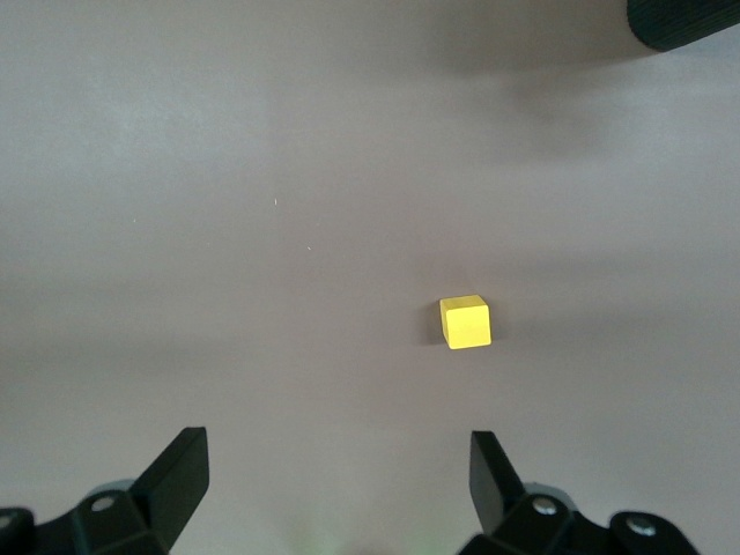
In this picture, how far from the camera is the yellow block @ (465, 322)? Tell me briefly. About 51.7 cm.
Determine whether the yellow block @ (465, 322) is narrower than 3 cm. Return a boolean. False
